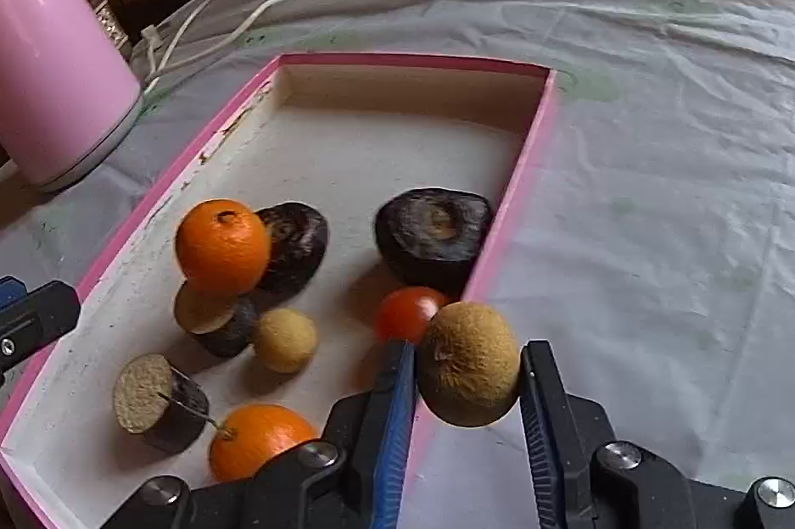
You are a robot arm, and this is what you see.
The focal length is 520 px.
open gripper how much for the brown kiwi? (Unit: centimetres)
Roughly 2.3 cm.
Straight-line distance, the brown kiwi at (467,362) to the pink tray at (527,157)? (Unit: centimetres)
Straight line: 13.0 cm.
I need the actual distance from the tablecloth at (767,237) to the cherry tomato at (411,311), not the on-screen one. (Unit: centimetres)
Somewhere around 15.5 cm.
